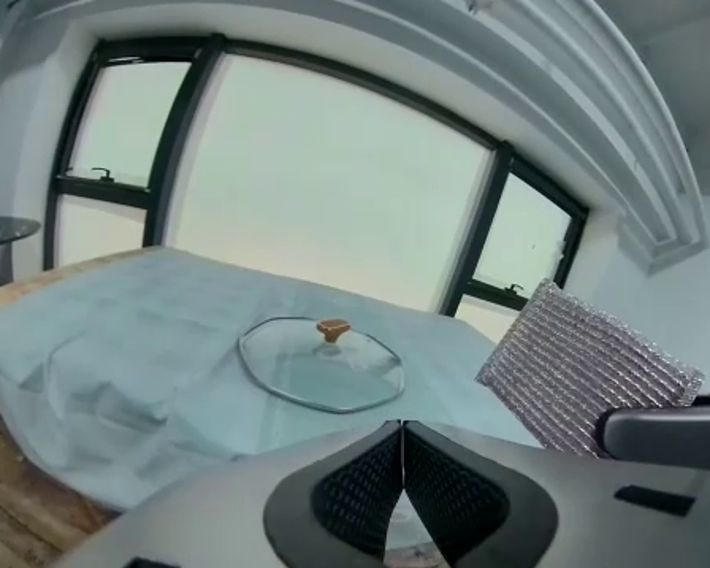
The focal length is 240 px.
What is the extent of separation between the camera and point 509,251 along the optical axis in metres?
1.37

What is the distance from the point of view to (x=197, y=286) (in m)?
0.60

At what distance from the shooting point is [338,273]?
1325mm

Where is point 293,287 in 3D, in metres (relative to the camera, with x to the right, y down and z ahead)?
(-0.212, 0.013, 0.837)

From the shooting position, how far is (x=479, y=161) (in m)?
1.25

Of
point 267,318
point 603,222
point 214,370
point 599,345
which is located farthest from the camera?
point 603,222

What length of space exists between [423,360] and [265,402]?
1.217 feet

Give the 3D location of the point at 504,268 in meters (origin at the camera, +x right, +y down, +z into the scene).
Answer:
(0.989, -0.116, 1.391)

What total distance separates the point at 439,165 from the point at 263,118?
38.51 inches

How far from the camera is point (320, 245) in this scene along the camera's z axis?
1.28m

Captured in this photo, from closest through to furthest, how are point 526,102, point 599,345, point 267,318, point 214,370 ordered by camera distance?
1. point 599,345
2. point 214,370
3. point 267,318
4. point 526,102

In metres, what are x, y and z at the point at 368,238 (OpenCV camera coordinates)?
(0.070, -0.247, 1.299)

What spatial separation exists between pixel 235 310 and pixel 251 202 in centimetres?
86.3

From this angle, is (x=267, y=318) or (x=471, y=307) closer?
(x=267, y=318)

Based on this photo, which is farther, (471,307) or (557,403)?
(471,307)

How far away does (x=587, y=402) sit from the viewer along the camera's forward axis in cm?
7.9

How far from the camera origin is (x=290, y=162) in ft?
3.86

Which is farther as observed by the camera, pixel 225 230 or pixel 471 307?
pixel 471 307

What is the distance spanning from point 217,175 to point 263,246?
0.45m

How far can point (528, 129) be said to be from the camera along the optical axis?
941 millimetres

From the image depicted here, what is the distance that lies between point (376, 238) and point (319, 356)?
0.96m

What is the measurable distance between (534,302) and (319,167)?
1.27m

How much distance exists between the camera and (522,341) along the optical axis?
0.12 meters
